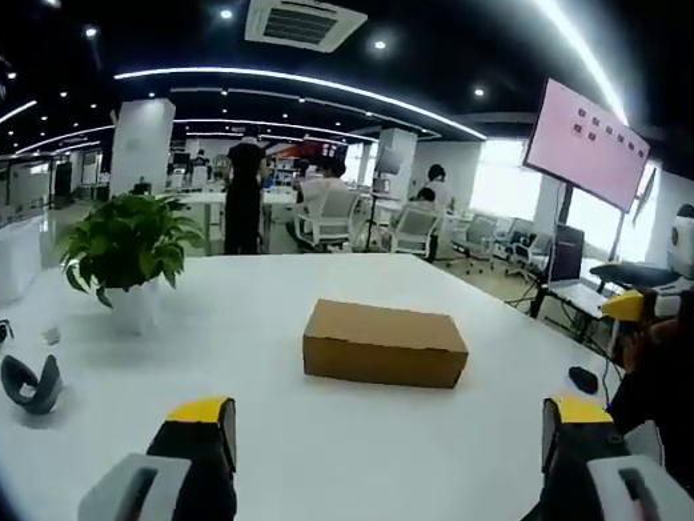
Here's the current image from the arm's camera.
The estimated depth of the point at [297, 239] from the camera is 3094 millimeters.
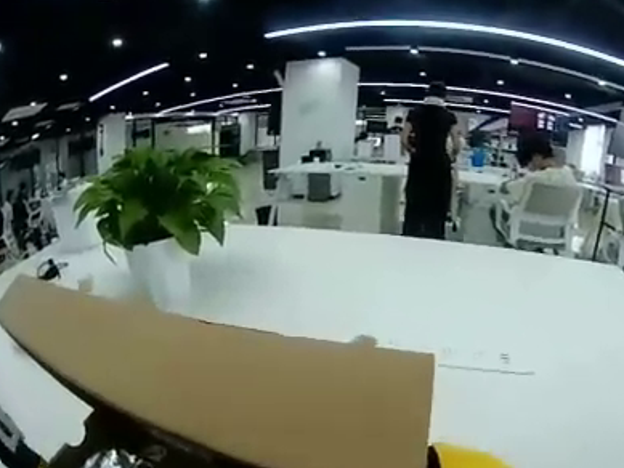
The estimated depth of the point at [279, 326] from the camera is 541 millimeters.
